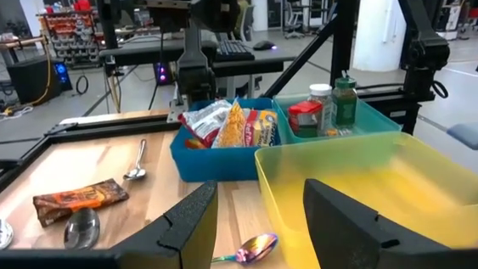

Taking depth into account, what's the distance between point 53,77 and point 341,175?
477.5 centimeters
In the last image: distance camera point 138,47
112.1 centimeters
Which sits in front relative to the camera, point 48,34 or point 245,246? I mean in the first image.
point 245,246
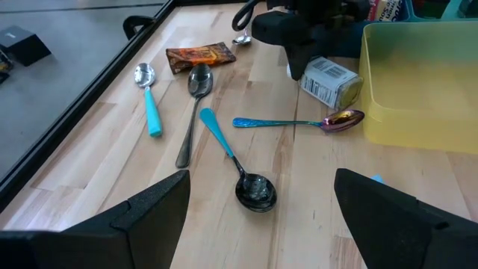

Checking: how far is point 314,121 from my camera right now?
33.8 centimeters
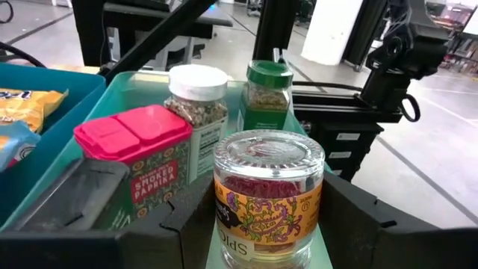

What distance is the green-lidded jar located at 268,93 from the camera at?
22.6 centimeters
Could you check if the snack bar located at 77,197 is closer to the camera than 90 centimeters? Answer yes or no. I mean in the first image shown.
yes
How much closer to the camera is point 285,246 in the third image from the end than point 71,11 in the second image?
311.8 centimeters
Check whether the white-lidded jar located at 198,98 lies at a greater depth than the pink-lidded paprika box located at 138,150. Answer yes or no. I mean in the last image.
yes
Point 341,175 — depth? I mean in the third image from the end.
46.7 centimeters
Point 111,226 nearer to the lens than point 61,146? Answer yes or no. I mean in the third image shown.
yes
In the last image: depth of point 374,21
340.5 centimeters
